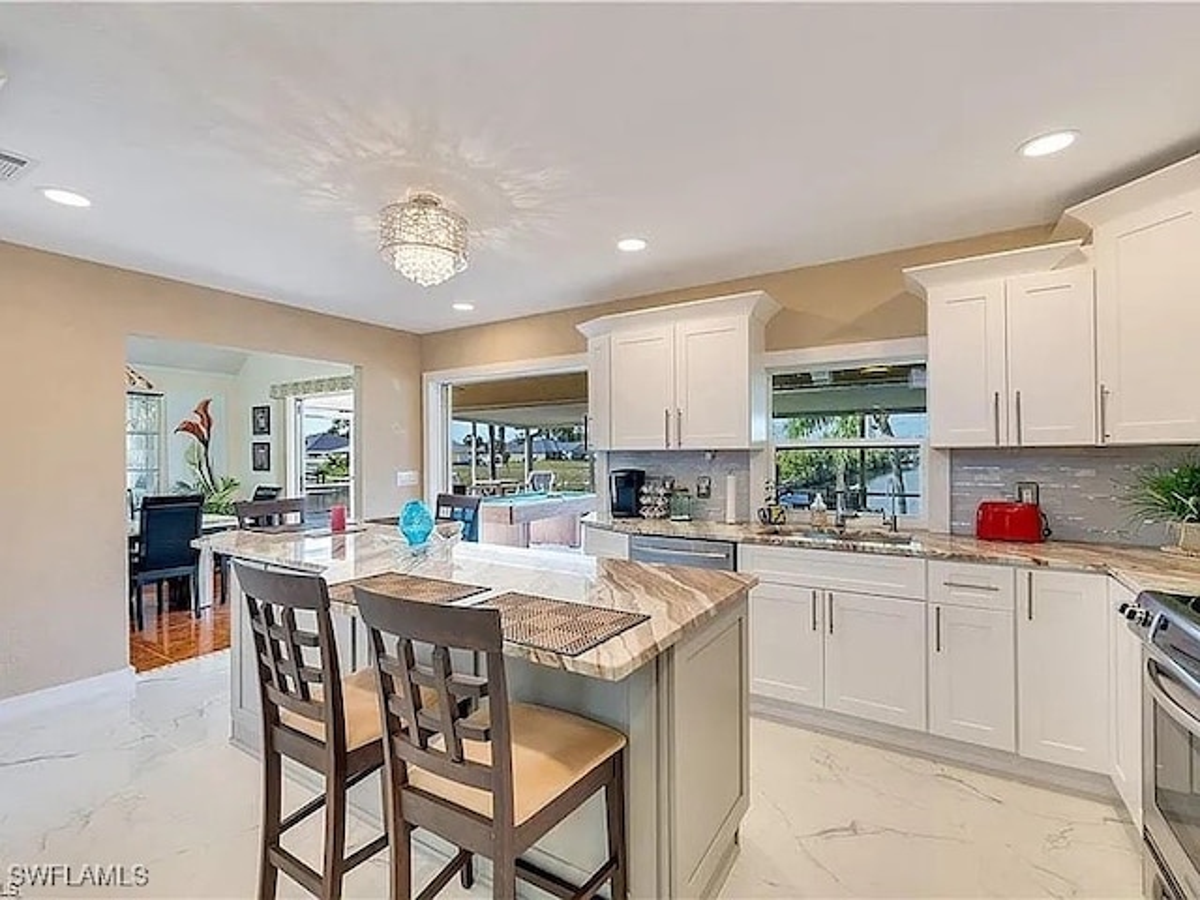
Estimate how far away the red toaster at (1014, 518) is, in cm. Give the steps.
Edges: (974, 519), (1046, 524)
True size ≈ 35.2 cm
Size in pixels = √((1046 - 974)² + (524 - 519)²) = 72 px
Focal length ≈ 620 px
Depth = focal length · true size / size in pixels = 620 · 35.2 / 72 = 303.1 cm
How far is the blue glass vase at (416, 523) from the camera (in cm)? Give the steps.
Edges: (416, 499), (416, 547)
True size ≈ 23.2 cm
Size in pixels = 547 - 499 = 48 px
Depth = focal length · true size / size in pixels = 620 · 23.2 / 48 = 299.7 cm
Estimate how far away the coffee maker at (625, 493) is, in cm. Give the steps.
Edges: (627, 468), (627, 517)
True size ≈ 33.8 cm
Size in pixels = 517 - 468 = 49 px
Depth = focal length · true size / size in pixels = 620 · 33.8 / 49 = 427.7 cm
